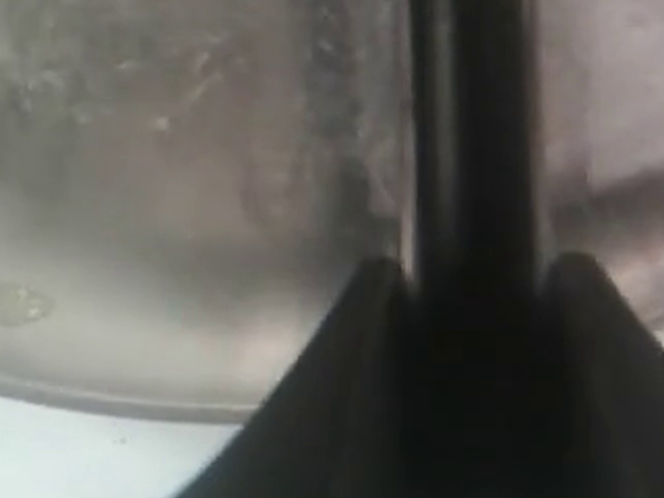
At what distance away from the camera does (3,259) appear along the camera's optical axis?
16.2 cm

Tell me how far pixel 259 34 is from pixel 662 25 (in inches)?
2.37

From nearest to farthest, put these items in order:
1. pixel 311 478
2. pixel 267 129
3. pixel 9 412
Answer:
pixel 311 478 < pixel 267 129 < pixel 9 412

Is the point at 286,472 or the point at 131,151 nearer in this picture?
the point at 286,472

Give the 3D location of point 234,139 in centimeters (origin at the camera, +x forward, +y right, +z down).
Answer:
(15.4, -1.4, -1.6)

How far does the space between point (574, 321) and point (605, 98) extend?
0.06 m

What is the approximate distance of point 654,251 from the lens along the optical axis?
0.531ft

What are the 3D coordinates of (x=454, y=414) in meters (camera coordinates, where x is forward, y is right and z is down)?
(0.110, 0.013, 0.017)

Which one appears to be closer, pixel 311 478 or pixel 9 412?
pixel 311 478

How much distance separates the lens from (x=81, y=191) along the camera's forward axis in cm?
15.8

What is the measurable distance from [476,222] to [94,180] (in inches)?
2.75

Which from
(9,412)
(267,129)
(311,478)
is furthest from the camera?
(9,412)

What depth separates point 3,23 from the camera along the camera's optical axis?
148mm

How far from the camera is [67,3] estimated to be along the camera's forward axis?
14.6 cm

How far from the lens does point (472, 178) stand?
0.11m

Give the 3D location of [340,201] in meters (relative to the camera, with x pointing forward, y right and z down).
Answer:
(0.157, 0.001, -0.007)

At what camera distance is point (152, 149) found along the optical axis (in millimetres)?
155

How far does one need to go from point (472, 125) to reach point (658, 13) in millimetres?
54

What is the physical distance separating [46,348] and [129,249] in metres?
0.02

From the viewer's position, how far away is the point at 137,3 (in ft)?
0.48

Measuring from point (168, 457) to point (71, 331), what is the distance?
1.43 inches

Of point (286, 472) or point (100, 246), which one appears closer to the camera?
point (286, 472)

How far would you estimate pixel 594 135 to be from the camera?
15.4 cm
